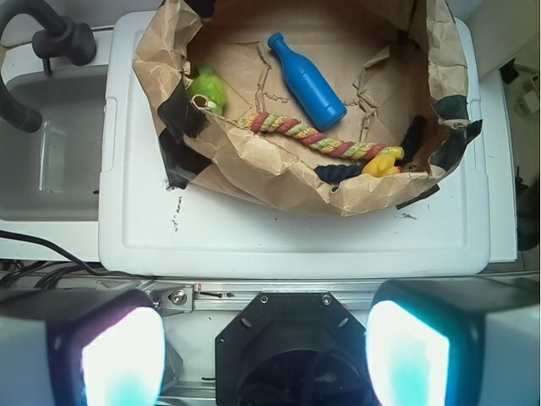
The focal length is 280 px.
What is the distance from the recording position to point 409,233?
0.941 ft

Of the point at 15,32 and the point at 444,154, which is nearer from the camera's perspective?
the point at 444,154

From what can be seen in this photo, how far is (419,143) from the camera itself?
0.256 meters

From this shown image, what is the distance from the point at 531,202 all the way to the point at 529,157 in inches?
2.06

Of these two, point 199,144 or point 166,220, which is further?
point 166,220

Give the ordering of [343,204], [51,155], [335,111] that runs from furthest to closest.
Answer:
[51,155]
[335,111]
[343,204]

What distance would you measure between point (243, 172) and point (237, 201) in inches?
4.19

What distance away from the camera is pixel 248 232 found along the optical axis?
0.290 meters

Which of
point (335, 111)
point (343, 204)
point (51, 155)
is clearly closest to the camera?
point (343, 204)

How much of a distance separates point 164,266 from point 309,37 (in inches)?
11.55

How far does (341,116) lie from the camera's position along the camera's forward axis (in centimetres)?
26.9

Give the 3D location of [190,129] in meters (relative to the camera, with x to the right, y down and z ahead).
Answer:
(-0.045, -0.052, 0.187)

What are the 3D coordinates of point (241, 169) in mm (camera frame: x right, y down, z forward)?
(-11, -25, 188)

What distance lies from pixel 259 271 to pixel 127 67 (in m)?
0.275

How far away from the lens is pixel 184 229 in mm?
294

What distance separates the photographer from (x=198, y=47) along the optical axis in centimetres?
29.9

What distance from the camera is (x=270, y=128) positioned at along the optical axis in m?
0.279

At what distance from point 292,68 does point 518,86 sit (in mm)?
276

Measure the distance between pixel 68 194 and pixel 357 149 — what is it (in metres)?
0.350

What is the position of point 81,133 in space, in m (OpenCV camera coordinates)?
(-0.230, -0.097, 0.354)

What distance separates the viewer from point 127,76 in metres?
0.310

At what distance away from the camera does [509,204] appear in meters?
0.289

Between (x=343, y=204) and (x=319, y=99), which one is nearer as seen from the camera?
(x=343, y=204)
